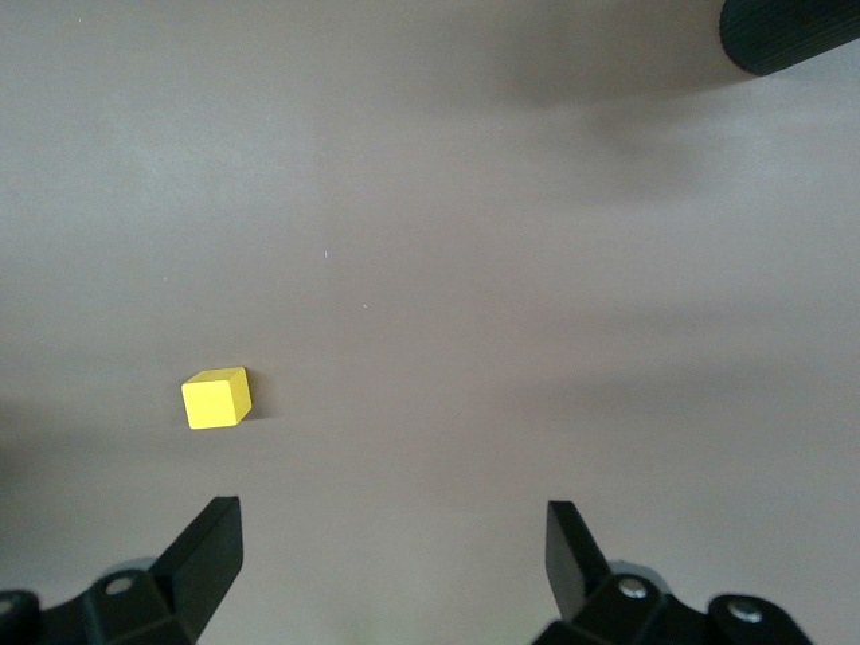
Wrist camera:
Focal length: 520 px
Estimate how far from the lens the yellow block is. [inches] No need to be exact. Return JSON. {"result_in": 20}
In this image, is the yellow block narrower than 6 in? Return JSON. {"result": true}
